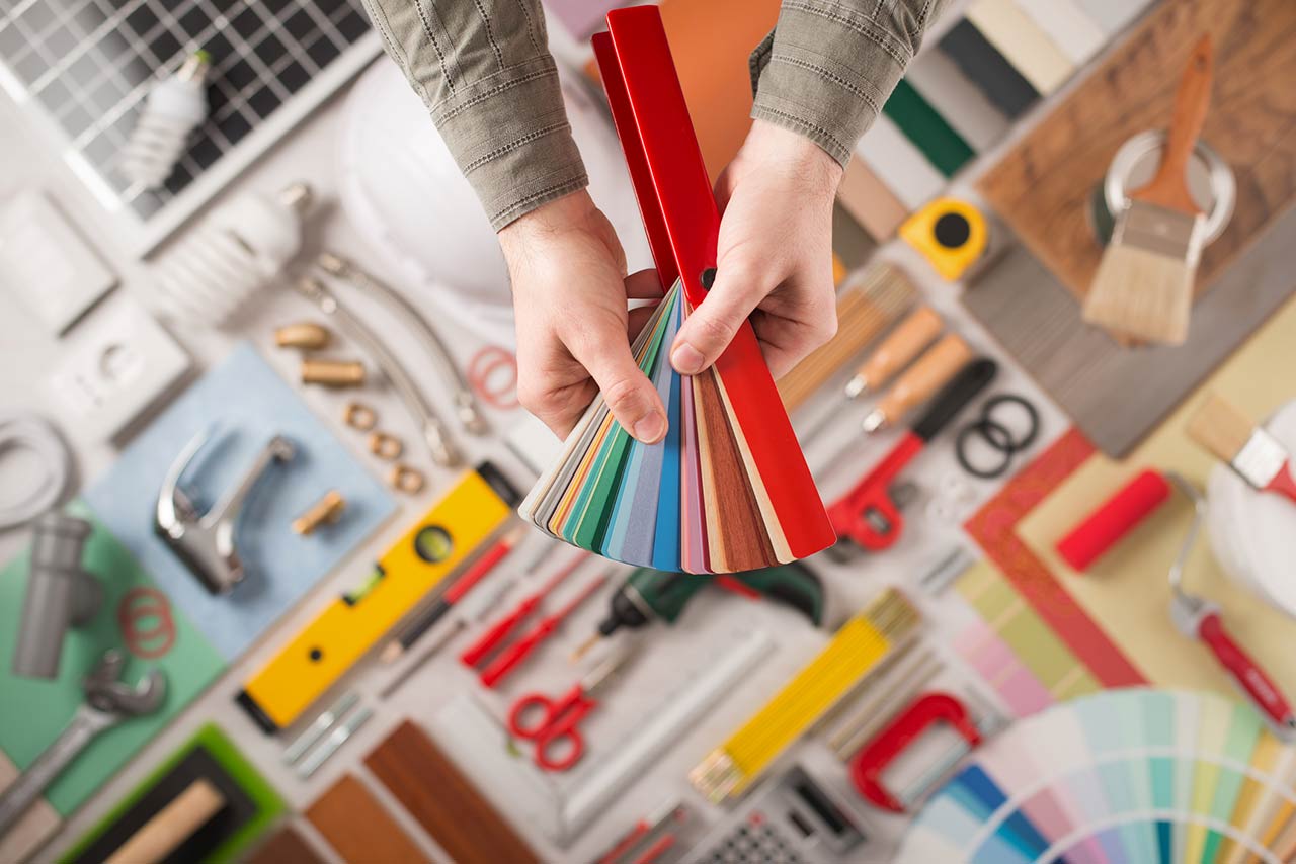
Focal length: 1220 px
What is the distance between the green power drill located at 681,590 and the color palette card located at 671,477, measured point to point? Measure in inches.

14.7 inches

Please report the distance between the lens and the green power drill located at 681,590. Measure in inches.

42.0 inches

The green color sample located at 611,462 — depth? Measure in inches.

28.2 inches

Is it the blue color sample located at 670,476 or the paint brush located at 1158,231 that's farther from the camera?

the paint brush

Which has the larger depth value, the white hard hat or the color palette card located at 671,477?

the white hard hat

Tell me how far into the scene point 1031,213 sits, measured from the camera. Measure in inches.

43.0 inches

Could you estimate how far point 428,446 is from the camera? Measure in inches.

43.1 inches

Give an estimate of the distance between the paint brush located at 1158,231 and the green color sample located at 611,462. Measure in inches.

23.2 inches

